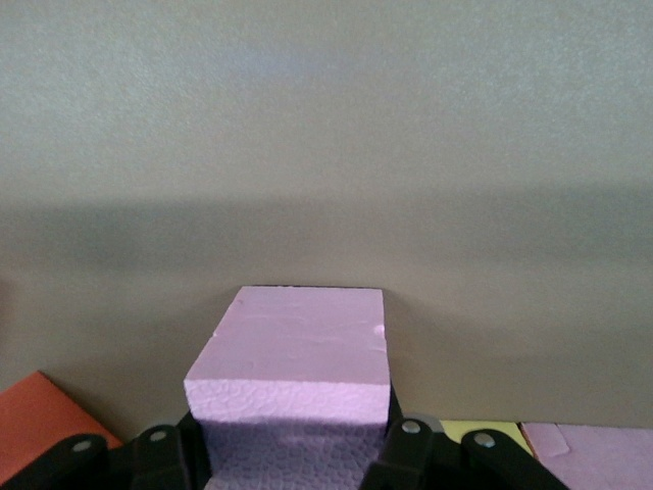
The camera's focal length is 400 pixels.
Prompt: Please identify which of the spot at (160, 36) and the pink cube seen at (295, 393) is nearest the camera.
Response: the pink cube seen at (295, 393)

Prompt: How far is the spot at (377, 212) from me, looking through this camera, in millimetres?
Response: 163 millimetres

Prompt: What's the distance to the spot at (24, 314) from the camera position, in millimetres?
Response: 192 millimetres

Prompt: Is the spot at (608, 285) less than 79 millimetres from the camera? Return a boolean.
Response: false

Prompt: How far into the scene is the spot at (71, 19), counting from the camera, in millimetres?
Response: 156 millimetres

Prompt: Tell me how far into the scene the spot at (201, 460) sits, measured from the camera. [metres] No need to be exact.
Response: 0.09 metres

